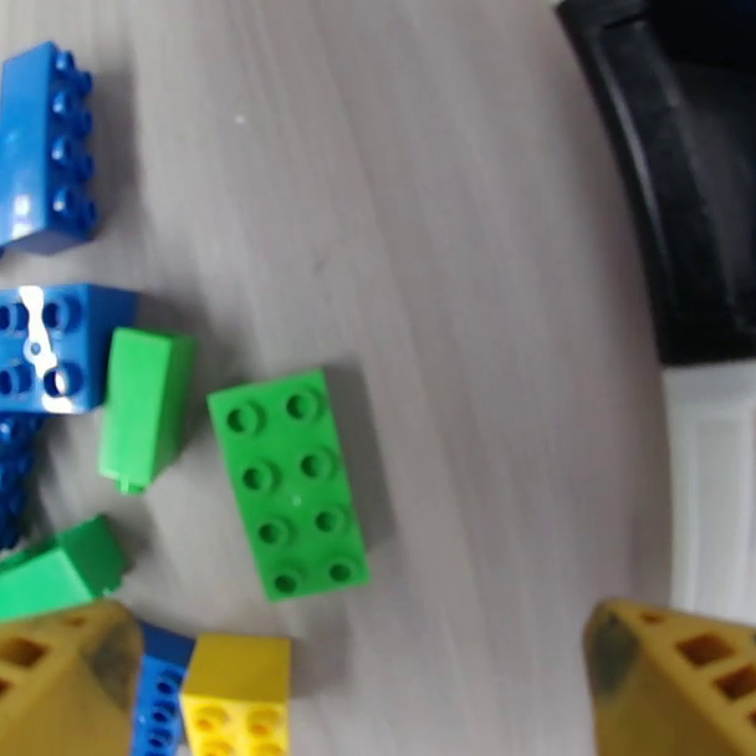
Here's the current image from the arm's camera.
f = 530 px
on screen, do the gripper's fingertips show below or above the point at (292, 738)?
In the picture, the gripper's fingertips are above the point at (292, 738).

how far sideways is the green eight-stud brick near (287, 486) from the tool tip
Estimate: 2.4 cm to the left.

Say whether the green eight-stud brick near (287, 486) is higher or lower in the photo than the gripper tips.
In the photo, the green eight-stud brick near (287, 486) appears higher than the gripper tips.

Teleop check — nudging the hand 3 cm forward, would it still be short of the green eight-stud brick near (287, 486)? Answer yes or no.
yes

